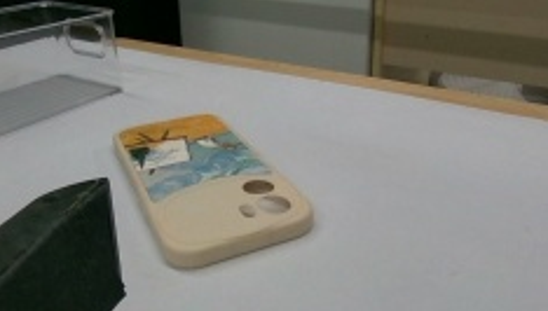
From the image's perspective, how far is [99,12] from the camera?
45.6 cm

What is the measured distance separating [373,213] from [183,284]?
11.1cm

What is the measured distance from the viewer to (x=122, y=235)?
276 mm

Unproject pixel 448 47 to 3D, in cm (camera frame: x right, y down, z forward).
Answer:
(50.2, -30.9, 143.8)

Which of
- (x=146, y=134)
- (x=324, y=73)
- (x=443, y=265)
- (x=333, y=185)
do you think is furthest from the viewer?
(x=324, y=73)

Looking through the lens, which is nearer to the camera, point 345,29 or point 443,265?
point 443,265

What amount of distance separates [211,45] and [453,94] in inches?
57.68

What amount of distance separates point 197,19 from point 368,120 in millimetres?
1575

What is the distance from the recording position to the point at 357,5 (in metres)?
1.506

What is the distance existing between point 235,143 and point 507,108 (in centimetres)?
27.6

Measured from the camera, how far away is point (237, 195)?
0.285m

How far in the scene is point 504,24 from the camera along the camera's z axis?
4.353 feet

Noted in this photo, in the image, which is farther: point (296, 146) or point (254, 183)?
point (296, 146)

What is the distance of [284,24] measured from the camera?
1670 mm

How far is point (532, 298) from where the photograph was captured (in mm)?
216

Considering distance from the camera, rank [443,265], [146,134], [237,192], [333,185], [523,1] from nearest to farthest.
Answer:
[443,265]
[237,192]
[333,185]
[146,134]
[523,1]

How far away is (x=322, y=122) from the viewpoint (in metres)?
0.402

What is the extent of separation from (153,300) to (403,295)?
0.366 feet

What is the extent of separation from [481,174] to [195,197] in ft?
0.590

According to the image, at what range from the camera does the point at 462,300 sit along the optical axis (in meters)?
0.217

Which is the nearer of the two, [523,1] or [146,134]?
[146,134]

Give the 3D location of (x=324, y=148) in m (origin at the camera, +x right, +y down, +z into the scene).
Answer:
(0.036, -0.005, 0.362)

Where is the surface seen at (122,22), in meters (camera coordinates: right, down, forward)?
(-0.477, -0.424, 1.659)
